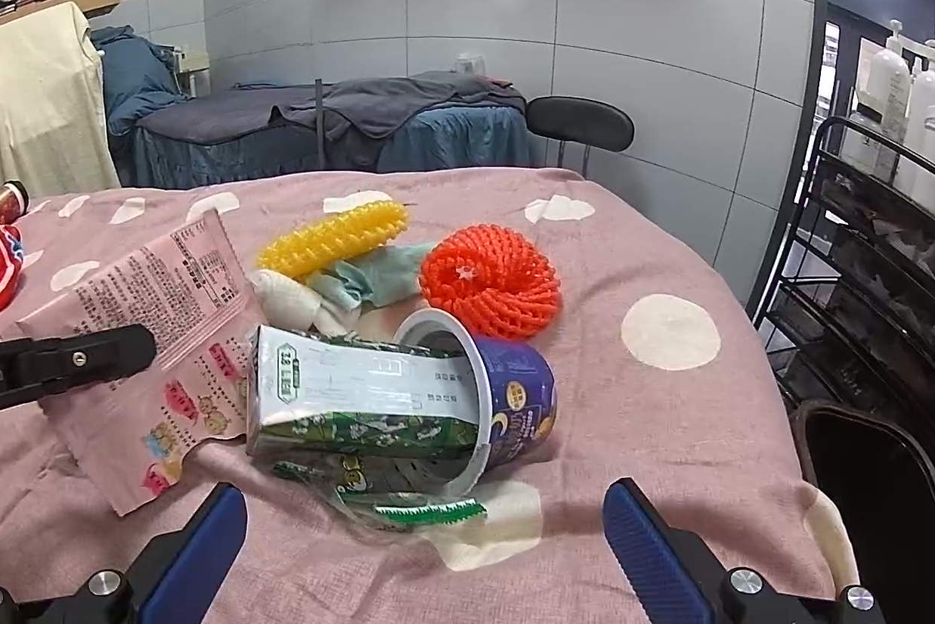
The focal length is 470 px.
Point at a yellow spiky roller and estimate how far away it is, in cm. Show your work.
Pixel: (351, 234)
Endpoints: (262, 268), (405, 210)
Apparent size = √((405 - 262)² + (268 - 210)²) = 154 px
Actual size ≈ 9.7 cm
Depth = focal length · actual size / apparent size = 470 · 9.7 / 154 = 29.6 cm
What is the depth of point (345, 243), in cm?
27.8
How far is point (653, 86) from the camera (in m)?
0.993
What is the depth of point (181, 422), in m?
0.185
